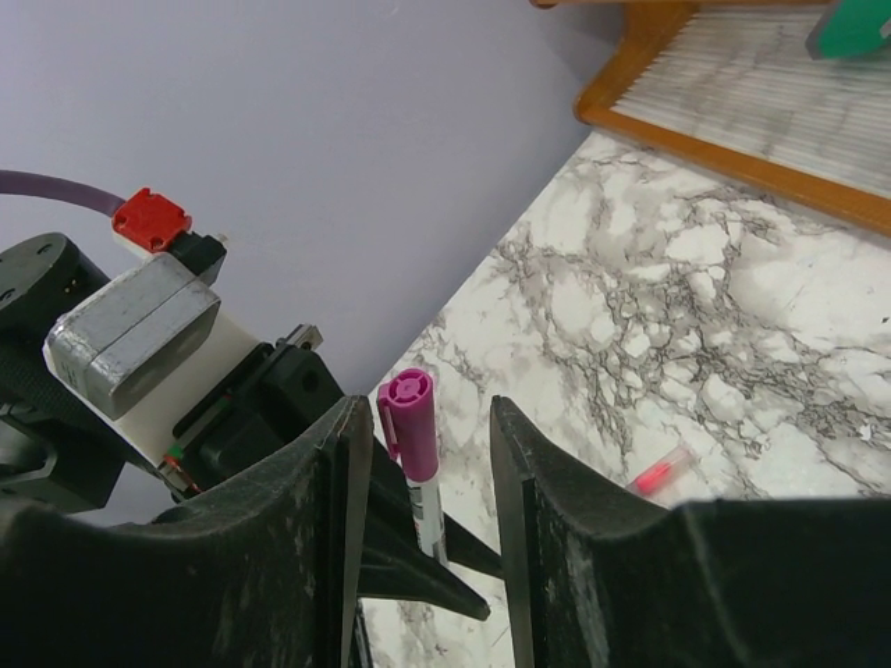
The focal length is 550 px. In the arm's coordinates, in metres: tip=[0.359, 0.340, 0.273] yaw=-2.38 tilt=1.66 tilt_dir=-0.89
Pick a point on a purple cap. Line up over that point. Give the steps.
Purple cap: at (404, 397)
Spot straight below the gripper: (428, 409)
Gap right in the picture ≈ 0.003 m
Gap up in the picture ≈ -0.004 m
Picture right, in the arm's axes = (cos(yaw), sin(yaw)) = (cos(-2.38), sin(-2.38)) = (-0.724, -0.690)
Picture up, in the arm's axes = (-sin(yaw), cos(yaw)) = (0.690, -0.724)
Move = gap right × picture right + gap up × picture up = 0.003 × (-0.724, -0.690) + (-0.004) × (0.690, -0.724) = (-0.005, 0.001) m
Target = tip + move = (0.359, 0.340) + (-0.005, 0.001) = (0.354, 0.341) m
Length of the move = √((-0.005)² + 0.001²) = 0.005 m
Lined up before moving (within 0.02 m)? 0.005 < 0.02, so yes
